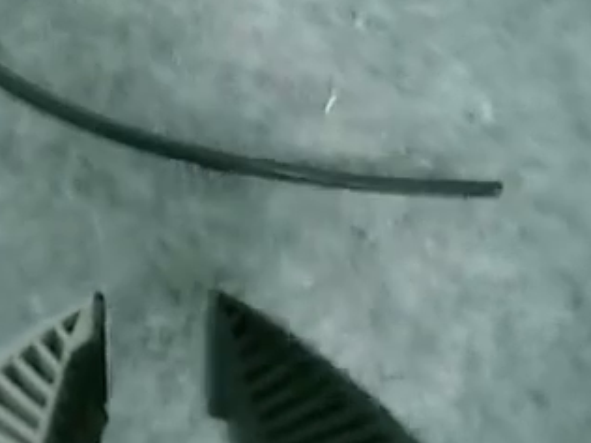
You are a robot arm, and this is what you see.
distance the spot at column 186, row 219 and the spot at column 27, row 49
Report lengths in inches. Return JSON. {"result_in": 1.8}
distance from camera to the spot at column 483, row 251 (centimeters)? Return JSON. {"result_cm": 17.4}
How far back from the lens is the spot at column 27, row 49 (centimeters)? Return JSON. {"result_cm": 15.7}
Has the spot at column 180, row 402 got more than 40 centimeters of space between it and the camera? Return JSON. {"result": false}
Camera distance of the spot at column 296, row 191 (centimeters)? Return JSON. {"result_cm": 16.6}
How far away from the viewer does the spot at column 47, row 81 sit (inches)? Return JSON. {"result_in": 6.2}
